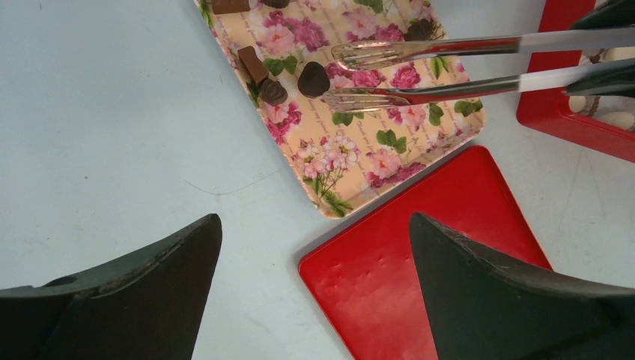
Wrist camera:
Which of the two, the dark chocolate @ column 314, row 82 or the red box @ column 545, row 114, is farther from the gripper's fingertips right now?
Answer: the red box
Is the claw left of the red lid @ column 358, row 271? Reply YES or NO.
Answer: YES
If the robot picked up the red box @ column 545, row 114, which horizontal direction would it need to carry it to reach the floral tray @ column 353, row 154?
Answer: left
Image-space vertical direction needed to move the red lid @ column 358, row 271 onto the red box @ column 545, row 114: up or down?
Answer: up
